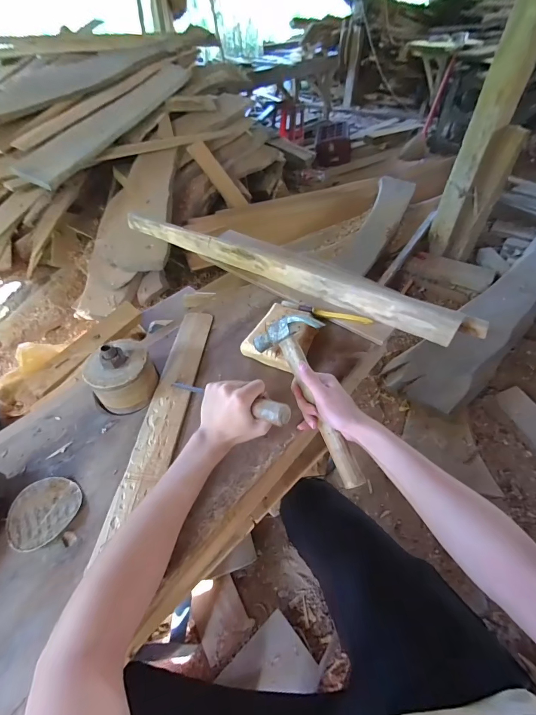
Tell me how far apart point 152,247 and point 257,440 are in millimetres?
1439

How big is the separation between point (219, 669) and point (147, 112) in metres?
2.867

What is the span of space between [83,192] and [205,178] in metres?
0.751

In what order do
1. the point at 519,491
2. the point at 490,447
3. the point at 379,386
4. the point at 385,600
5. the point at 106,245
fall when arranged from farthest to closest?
the point at 106,245 → the point at 379,386 → the point at 490,447 → the point at 519,491 → the point at 385,600

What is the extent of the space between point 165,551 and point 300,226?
245.1 centimetres

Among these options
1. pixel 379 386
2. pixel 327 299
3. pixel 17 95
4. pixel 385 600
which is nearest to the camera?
pixel 385 600

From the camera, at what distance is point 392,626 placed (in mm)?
505

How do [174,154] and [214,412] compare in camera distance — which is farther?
[174,154]

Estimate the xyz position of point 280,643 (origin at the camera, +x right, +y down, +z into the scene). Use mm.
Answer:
(33, 773, 891)

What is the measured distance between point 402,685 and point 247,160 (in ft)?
9.025

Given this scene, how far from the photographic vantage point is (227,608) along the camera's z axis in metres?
0.969

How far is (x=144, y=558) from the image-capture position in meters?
0.355

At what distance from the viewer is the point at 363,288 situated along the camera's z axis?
0.636 m

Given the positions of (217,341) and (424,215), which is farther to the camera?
(424,215)

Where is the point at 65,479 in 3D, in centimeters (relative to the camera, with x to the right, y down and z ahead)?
(-29.8, 17.9, 48.3)

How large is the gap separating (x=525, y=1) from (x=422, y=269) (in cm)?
110.6

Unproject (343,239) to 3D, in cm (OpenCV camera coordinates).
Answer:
(46.1, -71.8, 201.0)

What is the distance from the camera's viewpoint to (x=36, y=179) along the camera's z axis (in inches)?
70.65

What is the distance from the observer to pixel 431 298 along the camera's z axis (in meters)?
1.841

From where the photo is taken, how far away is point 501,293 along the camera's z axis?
165.1cm

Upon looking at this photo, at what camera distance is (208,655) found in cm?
90.0

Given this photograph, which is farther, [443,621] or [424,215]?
[424,215]

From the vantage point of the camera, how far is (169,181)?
1.993 metres
